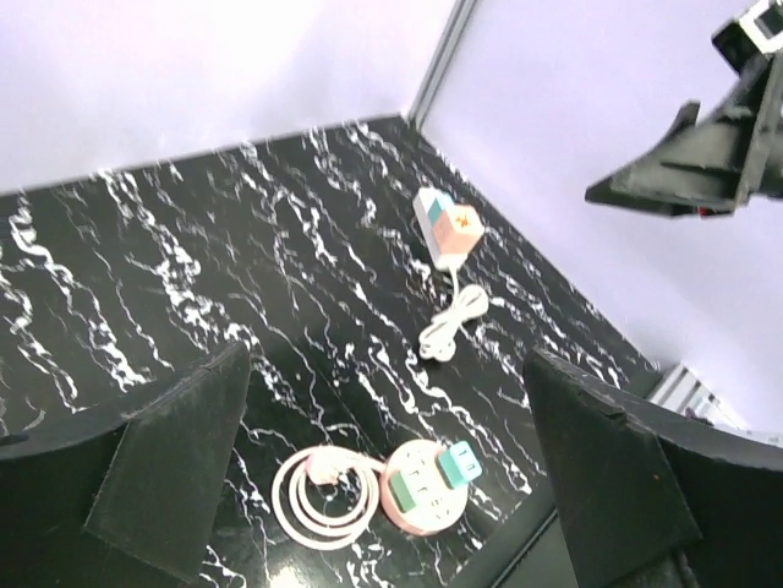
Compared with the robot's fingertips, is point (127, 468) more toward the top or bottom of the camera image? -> bottom
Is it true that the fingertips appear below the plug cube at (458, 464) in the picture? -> no
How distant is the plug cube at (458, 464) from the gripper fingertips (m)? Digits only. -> 0.413
